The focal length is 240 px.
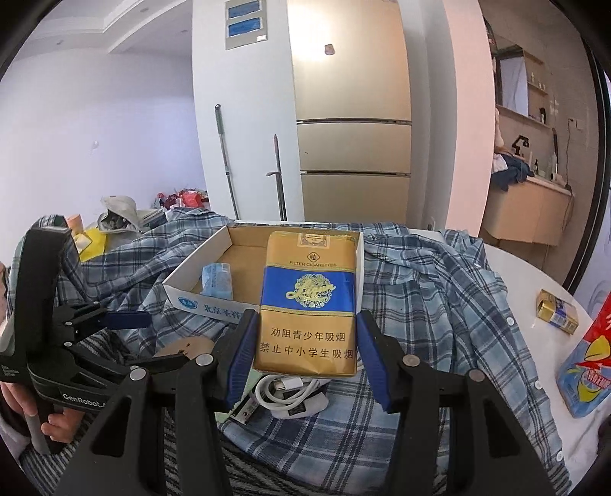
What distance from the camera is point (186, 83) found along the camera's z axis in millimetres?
2460

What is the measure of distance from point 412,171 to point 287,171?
2.870 feet

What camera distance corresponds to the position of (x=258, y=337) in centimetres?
11.0

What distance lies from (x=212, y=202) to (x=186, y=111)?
2.071m

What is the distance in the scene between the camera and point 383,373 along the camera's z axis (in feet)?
0.230

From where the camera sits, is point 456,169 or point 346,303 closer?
point 346,303

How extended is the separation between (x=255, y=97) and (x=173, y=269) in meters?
1.502

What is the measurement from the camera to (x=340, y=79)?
803mm

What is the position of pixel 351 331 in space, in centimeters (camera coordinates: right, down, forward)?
(2.3, 3.8, 11.2)

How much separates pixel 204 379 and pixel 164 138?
11.237 ft

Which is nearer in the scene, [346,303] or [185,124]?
[346,303]

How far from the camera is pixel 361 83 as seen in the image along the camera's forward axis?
31.25 inches

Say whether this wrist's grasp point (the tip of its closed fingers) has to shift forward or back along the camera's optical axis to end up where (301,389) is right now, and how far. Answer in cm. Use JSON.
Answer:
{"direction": "forward", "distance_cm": 3.1}

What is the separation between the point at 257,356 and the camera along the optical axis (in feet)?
0.345

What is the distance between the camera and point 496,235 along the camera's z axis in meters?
1.059

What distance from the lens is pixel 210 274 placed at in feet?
0.969

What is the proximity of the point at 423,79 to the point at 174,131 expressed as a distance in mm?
3060

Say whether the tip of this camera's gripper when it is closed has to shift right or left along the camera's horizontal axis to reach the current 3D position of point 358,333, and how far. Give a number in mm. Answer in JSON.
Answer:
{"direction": "right", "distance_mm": 25}

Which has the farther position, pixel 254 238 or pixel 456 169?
pixel 456 169

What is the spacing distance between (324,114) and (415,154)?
0.801 metres

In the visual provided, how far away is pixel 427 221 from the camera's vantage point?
56.75 inches

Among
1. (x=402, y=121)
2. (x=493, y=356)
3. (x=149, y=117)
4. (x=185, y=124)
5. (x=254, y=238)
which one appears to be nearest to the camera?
(x=493, y=356)

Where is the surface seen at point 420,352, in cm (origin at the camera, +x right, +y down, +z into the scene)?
(11.9, 10.1, 20.5)

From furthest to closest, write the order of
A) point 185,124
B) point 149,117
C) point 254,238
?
point 185,124 > point 149,117 > point 254,238

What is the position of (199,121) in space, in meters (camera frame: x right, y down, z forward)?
(-0.827, -1.045, 1.495)

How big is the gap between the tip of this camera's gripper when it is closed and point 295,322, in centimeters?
1.6

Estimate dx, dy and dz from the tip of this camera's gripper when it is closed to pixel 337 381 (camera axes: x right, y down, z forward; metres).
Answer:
(0.029, 0.080, 0.062)
